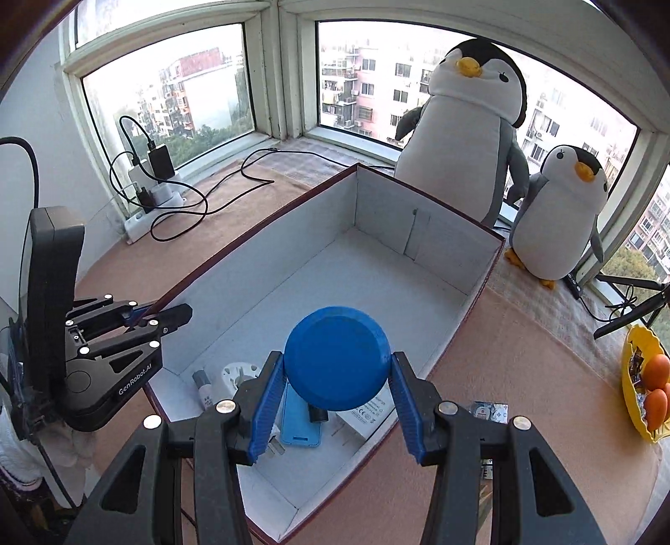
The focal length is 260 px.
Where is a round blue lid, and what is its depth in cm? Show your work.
Pixel: (338, 352)
Edges: (284, 358), (390, 358)
Apparent size = 390 − 284 = 106 px
Actual size ≈ 4.7 cm
Distance from the camera = focal length × actual size ÷ apparent size = 260 × 4.7 ÷ 106 = 11.5 cm
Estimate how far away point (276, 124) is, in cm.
51.8
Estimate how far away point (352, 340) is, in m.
0.11
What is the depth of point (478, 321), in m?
0.28
